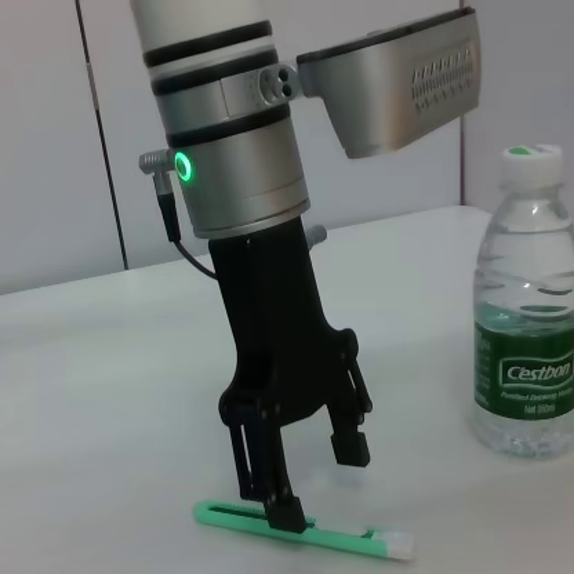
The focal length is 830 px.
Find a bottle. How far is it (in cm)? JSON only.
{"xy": [529, 355], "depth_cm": 46.5}
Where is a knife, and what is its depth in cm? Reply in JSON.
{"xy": [300, 530], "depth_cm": 42.1}
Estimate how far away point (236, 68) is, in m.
0.351
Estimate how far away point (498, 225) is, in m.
0.459
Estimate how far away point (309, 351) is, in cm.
40.7
